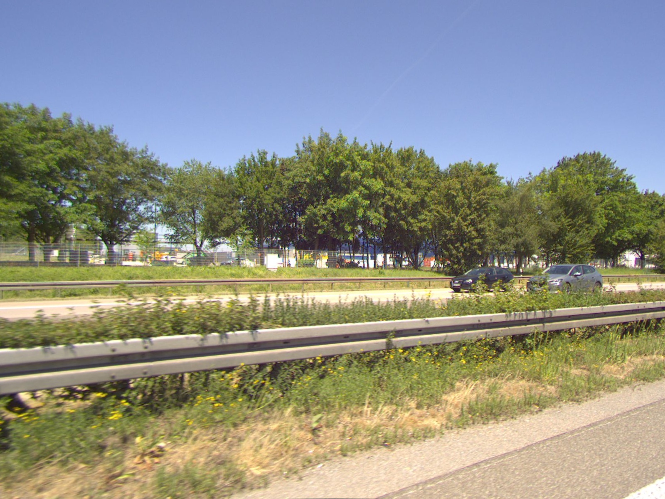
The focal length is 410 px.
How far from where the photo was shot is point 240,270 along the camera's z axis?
27.6 meters

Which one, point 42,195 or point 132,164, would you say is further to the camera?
point 132,164

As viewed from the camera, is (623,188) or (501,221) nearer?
(501,221)

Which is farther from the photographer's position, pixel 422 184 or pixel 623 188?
pixel 623 188

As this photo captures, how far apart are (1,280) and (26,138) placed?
28786 millimetres

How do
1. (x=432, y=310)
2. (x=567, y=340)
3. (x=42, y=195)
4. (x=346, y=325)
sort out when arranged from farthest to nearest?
1. (x=42, y=195)
2. (x=567, y=340)
3. (x=432, y=310)
4. (x=346, y=325)

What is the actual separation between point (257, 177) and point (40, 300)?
105ft

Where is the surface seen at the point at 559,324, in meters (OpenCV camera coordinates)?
(3.37, 1.08, 6.02)

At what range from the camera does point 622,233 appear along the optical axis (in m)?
62.0

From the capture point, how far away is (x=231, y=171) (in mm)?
47995

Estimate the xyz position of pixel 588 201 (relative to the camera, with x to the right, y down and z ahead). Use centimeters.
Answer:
(2778, -493, 4396)

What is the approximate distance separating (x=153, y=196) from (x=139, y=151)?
5.17m

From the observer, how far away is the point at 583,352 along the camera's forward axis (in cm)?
576

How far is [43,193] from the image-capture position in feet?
124

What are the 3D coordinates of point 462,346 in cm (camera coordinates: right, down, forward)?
(159, 114, 497)

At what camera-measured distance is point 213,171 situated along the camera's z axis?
177 ft

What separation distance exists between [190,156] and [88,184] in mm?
11858

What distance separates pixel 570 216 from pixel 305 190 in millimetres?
28993

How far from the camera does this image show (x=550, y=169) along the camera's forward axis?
60867 mm

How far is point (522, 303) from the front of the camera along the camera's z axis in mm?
5525

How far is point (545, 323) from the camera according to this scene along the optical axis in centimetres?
581

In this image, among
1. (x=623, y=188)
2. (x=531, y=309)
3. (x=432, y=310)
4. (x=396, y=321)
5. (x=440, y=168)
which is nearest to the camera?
(x=396, y=321)

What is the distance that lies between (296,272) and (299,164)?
59.2 ft
